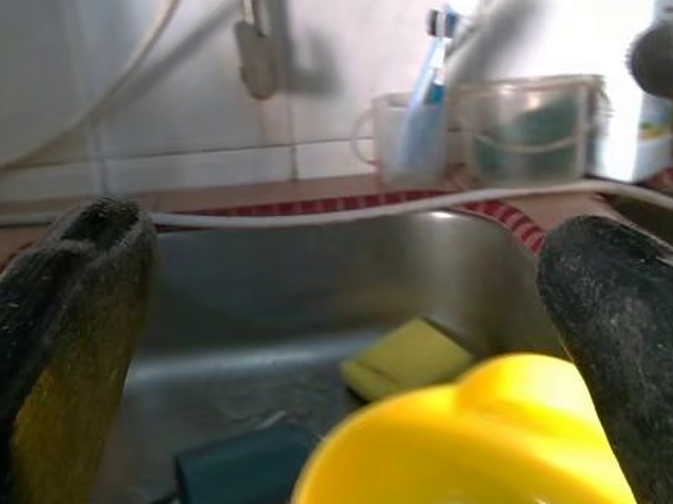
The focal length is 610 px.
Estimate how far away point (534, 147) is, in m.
0.514
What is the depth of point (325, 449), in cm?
18.1
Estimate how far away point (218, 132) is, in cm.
61.6
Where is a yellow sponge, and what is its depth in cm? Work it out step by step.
Location: (411, 357)
Edges: (353, 390), (451, 340)
Size in pixels = sqrt((451 - 353)**2 + (390 - 340)**2) = 110 px
Physical size ~ 10.0 cm
Distance from the camera = focal length * physical size / size in pixels = 610 * 10.0 / 110 = 55.5 cm
